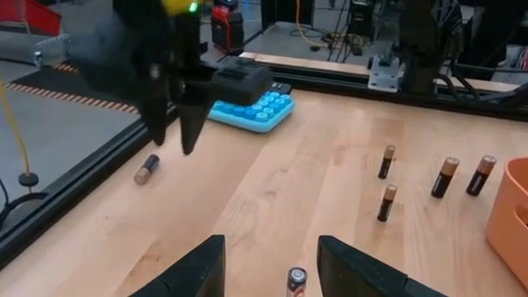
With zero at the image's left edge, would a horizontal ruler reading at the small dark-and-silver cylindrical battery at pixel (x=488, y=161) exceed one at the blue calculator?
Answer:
yes
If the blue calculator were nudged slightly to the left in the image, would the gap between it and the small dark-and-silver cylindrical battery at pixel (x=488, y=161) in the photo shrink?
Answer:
no
